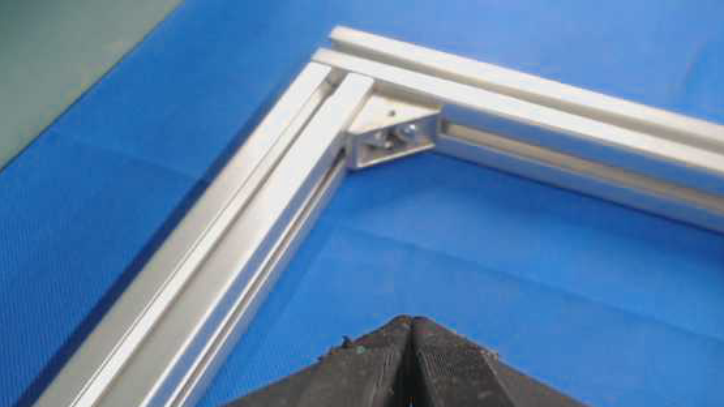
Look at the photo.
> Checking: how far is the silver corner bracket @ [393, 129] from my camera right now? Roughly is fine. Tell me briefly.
I'd say 33 cm.
